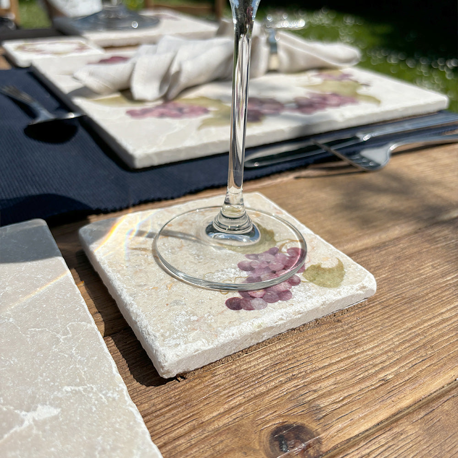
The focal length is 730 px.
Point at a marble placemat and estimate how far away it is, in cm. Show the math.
Pixel: (213, 111)
Edges: (40, 79), (447, 101)
Span in the image = sqrt((447 - 40)^2 + (101 - 79)^2) = 408 px
Physical span ≈ 27.6 cm
Distance = focal length * physical span / span in the image = 730 * 27.6 / 408 = 49.4 cm
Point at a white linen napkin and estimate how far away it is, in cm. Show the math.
Pixel: (206, 62)
Edges: (75, 78), (357, 50)
Span in the image = sqrt((357 - 75)^2 + (78 - 50)^2) = 283 px
Physical span ≈ 20.6 cm
Distance = focal length * physical span / span in the image = 730 * 20.6 / 283 = 53.1 cm
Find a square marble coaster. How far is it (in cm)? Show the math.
Pixel: (208, 312)
Edges: (102, 280), (373, 293)
Span in the image = sqrt((373 - 102)^2 + (293 - 280)^2) = 271 px
Physical span ≈ 11.9 cm
Distance = focal length * physical span / span in the image = 730 * 11.9 / 271 = 32.1 cm
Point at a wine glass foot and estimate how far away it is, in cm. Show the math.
Pixel: (230, 251)
Edges: (153, 247), (304, 255)
Span in the image = sqrt((304 - 153)^2 + (255 - 247)^2) = 151 px
Physical span ≈ 7.1 cm
Distance = focal length * physical span / span in the image = 730 * 7.1 / 151 = 34.3 cm
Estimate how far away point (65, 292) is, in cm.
31.8
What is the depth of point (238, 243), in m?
0.346
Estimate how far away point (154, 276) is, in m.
0.330
